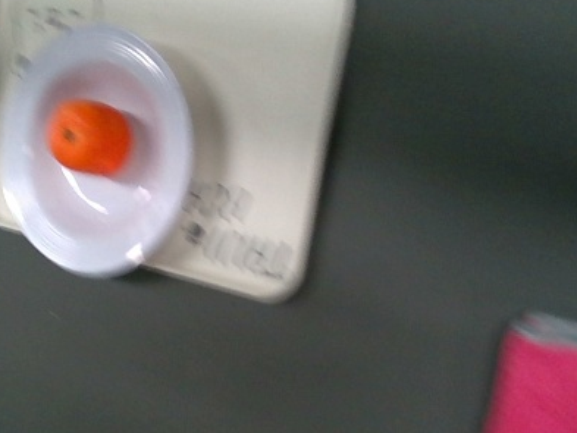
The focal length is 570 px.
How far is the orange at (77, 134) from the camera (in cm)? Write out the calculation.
True size ≈ 6.9 cm
Edge pixels: (49, 131), (130, 142)
Size in the image = √((130 − 49)² + (142 − 131)²) = 82 px
Distance = focal length × true size / size in the image = 570 × 6.9 / 82 = 48.0 cm
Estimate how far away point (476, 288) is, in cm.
40.7
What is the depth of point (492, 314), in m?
0.40
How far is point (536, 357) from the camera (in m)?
0.38
